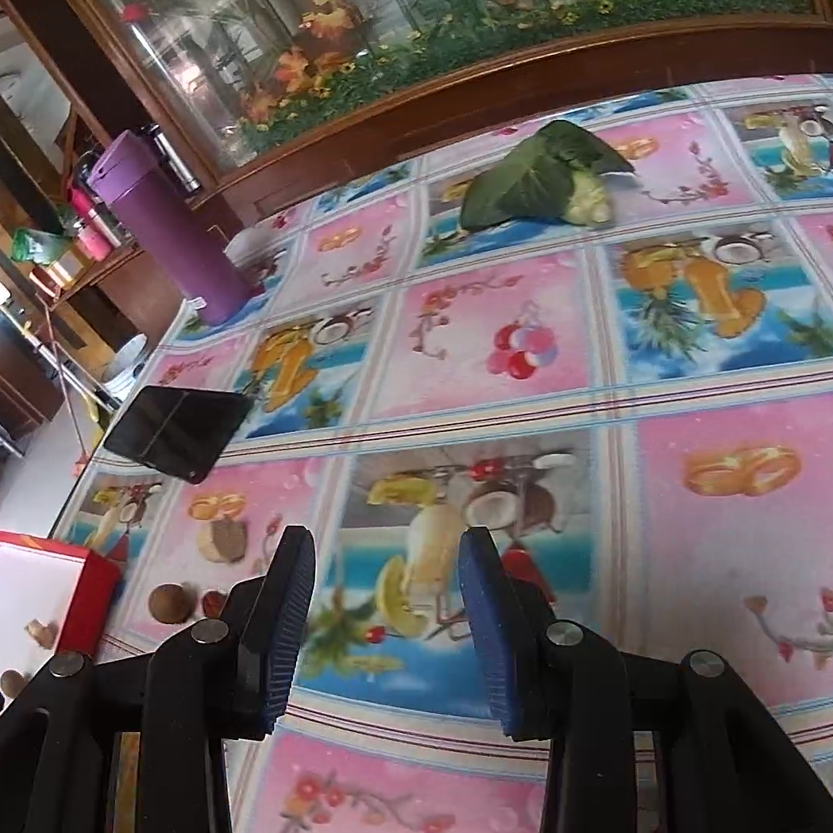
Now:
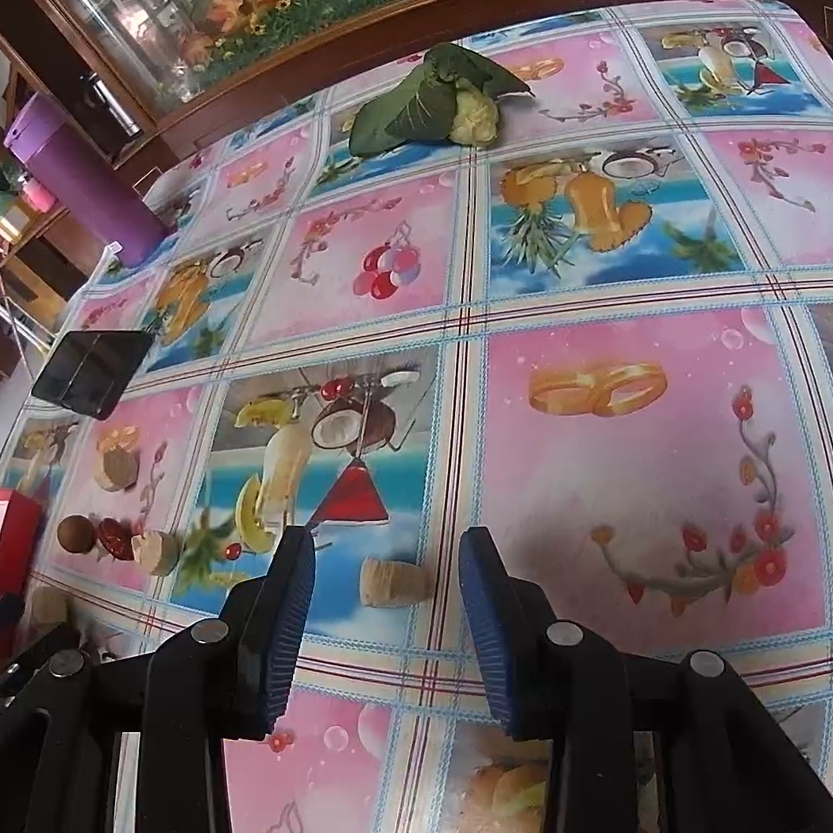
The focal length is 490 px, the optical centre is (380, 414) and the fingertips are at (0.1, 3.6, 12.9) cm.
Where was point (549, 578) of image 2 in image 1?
[713, 647]
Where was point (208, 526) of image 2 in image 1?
[342, 606]
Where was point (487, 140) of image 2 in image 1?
[601, 220]
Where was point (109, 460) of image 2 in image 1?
[217, 530]
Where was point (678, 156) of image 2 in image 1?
[778, 241]
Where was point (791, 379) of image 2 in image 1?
out of view
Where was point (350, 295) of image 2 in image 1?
[485, 373]
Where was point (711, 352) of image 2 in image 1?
[832, 433]
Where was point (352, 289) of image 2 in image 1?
[487, 367]
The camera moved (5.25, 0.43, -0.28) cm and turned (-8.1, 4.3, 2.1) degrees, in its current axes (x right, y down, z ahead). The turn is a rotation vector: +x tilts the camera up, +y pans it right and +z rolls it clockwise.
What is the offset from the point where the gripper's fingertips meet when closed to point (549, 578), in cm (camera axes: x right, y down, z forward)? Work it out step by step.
Same point in image 1: (713, 647)
Lens distortion: too large to triangulate
Estimated depth ≈ 14.5 cm
Right of the camera ≈ 5.4 cm
Down from the camera ≈ 5.3 cm
From the fingertips = (right, down, depth) − fingertips = (5.4, 5.3, 14.5) − (0.1, 3.6, 12.9) = (5.3, 1.7, 1.6) cm
Between the fingers? no
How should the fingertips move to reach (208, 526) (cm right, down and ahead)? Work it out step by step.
Same point in image 1: (342, 606)
Lens distortion: too large to triangulate
Estimated depth ≈ 22.1 cm
Right of the camera ≈ -8.3 cm
Down from the camera ≈ 5.4 cm
From the fingertips = (right, down, depth) − fingertips = (-8.3, 5.4, 22.1) − (0.1, 3.6, 12.9) = (-8.4, 1.8, 9.2) cm
Between the fingers? no
